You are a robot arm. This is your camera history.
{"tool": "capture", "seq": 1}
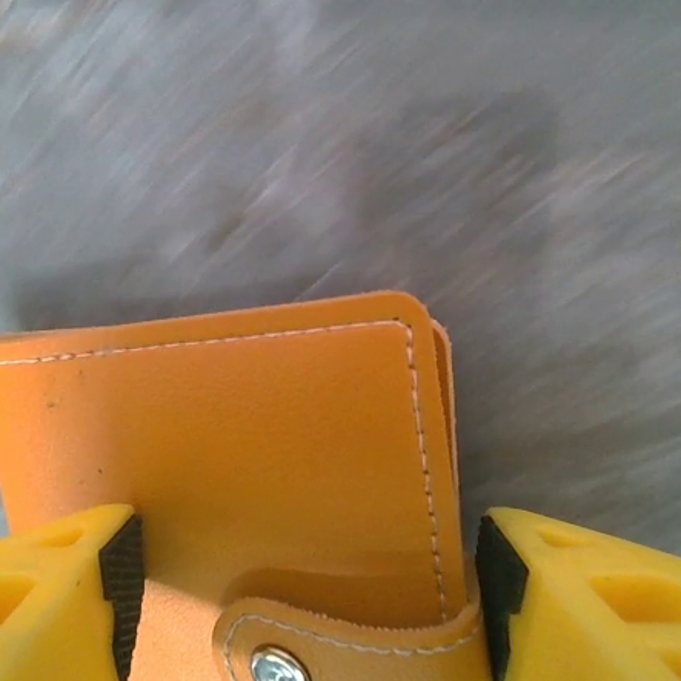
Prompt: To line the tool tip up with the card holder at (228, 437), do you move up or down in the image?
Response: Up.

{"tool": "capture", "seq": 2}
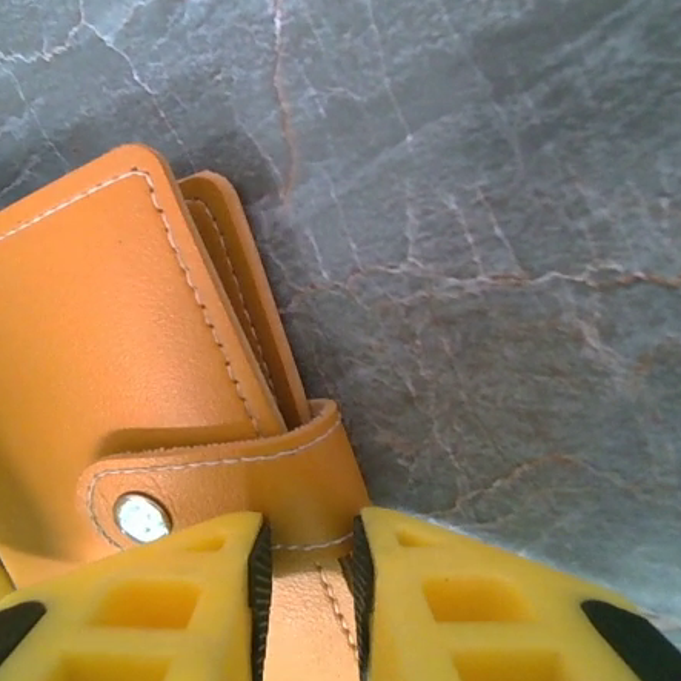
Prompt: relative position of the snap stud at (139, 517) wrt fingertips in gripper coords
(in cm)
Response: 3 cm to the left, then 0 cm up, then 0 cm forward.

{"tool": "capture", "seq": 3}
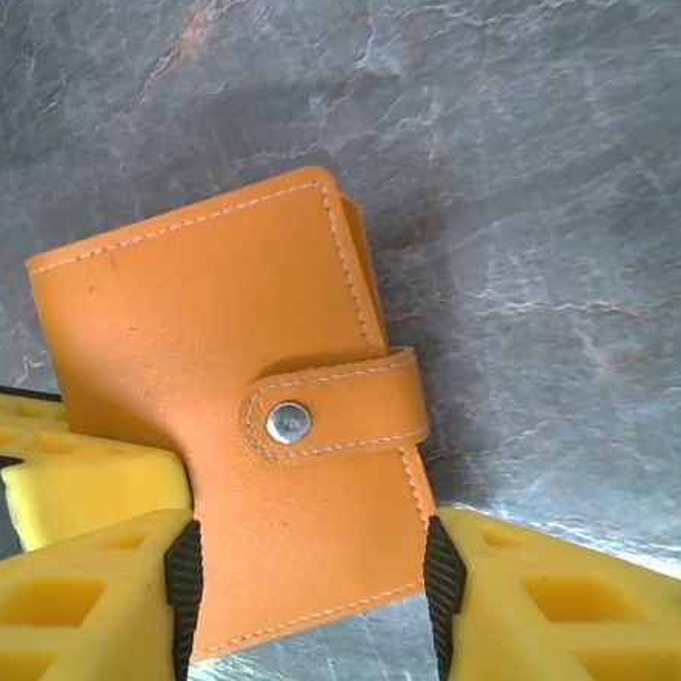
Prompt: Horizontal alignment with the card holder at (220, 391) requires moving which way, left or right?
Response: Left.

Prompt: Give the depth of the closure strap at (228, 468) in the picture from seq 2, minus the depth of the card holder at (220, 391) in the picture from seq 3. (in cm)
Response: -5 cm.

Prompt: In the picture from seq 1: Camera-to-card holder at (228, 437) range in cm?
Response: 8 cm.

